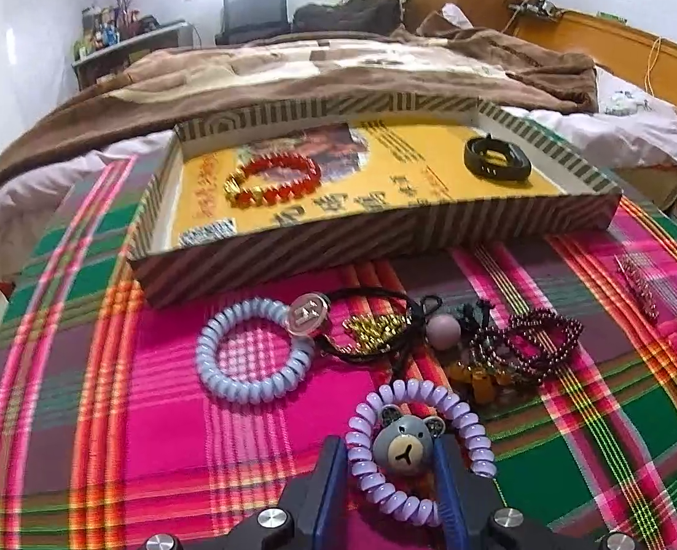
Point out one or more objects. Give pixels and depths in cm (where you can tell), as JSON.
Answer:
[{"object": "striped tray", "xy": [372, 243], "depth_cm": 20.1}, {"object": "small clip", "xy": [636, 286], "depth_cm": 19.1}, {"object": "dark bead bracelet", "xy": [538, 335]}, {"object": "plaid cloth", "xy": [151, 471], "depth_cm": 12.2}, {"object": "purple coil hair tie", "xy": [397, 498]}, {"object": "pale blue coil tie", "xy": [252, 360]}]

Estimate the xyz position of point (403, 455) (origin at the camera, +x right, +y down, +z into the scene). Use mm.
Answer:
(19, 54, 103)

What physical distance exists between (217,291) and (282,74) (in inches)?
33.32

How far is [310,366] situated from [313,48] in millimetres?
1512

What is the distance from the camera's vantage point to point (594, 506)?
0.099 meters

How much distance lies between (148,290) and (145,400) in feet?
0.191

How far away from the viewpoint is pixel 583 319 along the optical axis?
0.173 meters

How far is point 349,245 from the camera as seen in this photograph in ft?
0.647

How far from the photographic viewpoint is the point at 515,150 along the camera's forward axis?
298 millimetres

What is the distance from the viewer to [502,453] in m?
0.121

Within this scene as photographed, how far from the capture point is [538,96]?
0.839m

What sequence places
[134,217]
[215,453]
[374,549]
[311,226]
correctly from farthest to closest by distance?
[134,217] → [311,226] → [215,453] → [374,549]

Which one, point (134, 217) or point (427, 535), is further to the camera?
point (134, 217)

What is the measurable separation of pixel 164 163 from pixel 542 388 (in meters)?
0.299

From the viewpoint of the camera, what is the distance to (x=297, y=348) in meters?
0.156

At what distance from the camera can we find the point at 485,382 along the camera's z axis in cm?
13.4

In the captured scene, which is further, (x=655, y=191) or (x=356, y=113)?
(x=655, y=191)

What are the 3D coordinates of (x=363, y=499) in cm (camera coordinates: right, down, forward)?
(0.7, 7.6, 11.2)
